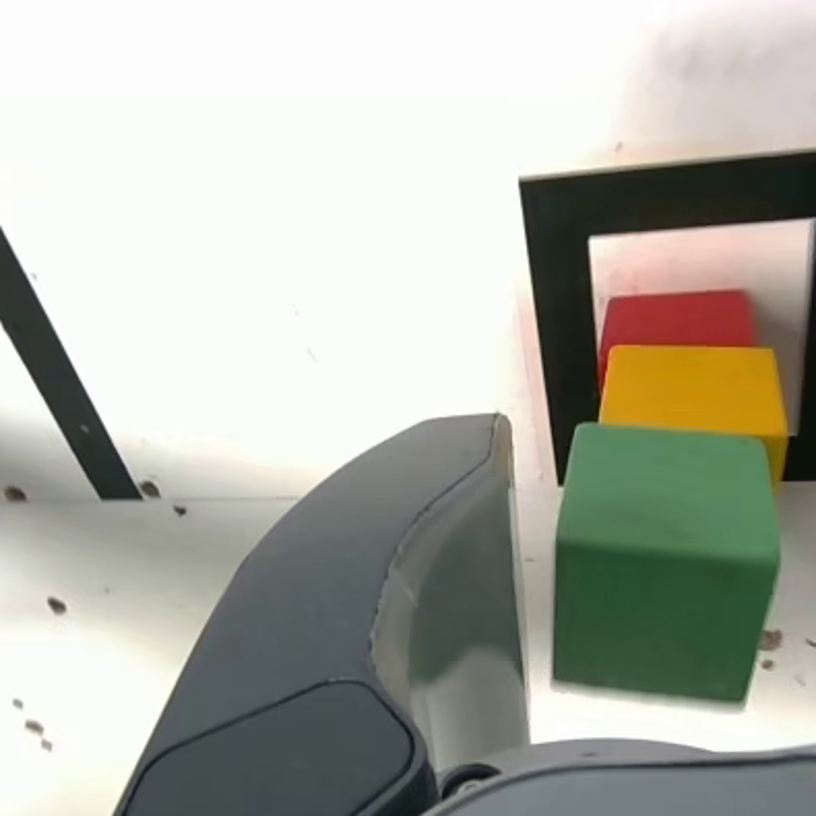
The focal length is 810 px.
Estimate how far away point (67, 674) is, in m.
0.411
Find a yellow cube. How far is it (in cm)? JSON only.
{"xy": [722, 391], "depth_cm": 18.3}
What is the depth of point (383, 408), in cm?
27.8
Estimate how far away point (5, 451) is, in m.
0.321
